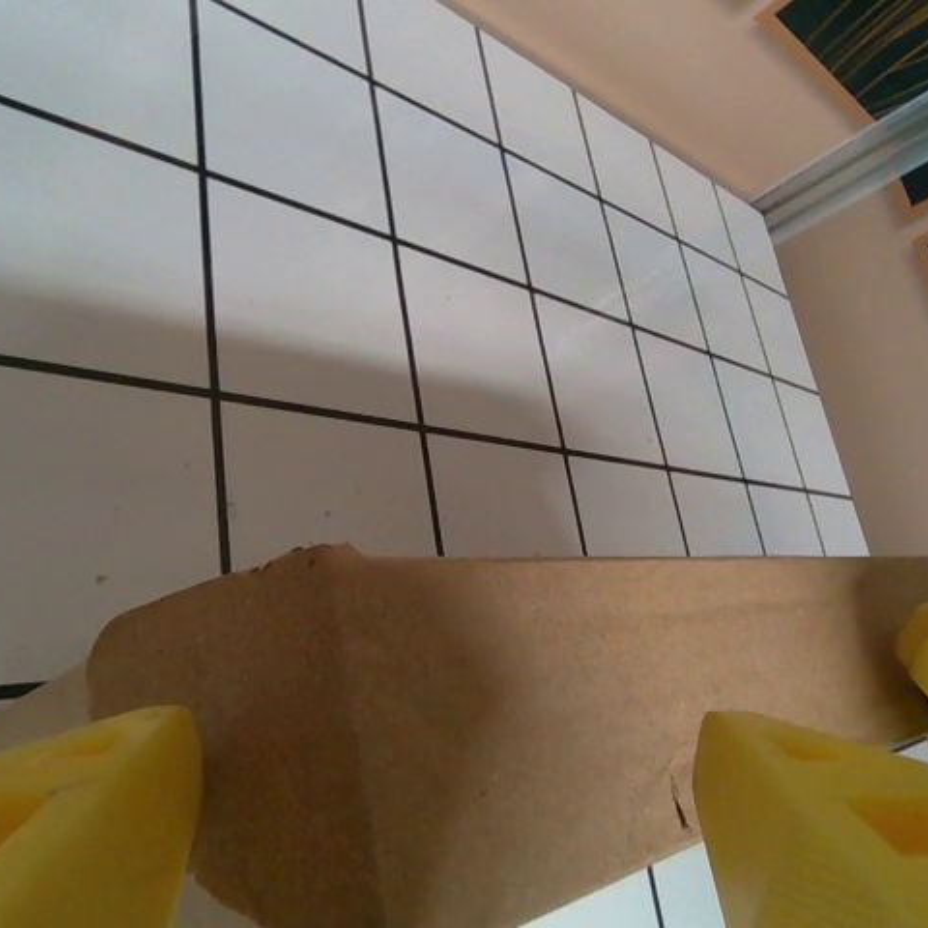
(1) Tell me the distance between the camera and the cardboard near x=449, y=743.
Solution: 9.3 cm.
